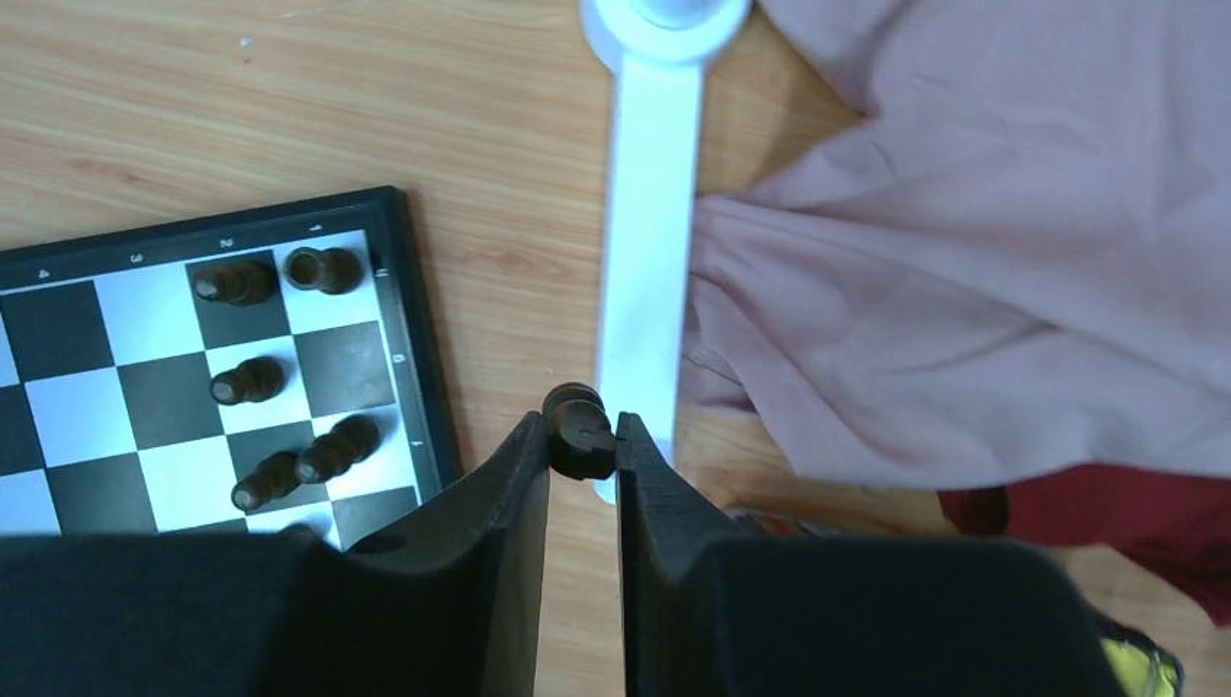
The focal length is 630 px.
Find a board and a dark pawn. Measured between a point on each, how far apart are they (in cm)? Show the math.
Board: pixel (125, 453), depth ≈ 22.4 cm
Dark pawn: pixel (347, 443), depth ≈ 21.8 cm
Offset in the image plane ≈ 8.4 cm
Depth offset = 22.4 − 21.8 = 0.6 cm
Total distance = √(offset in the image plane² + depth offset²) = √(8.4² + 0.6²) = 8.4 cm
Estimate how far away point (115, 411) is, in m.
0.22
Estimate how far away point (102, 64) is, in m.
0.23
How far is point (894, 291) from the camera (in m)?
0.22
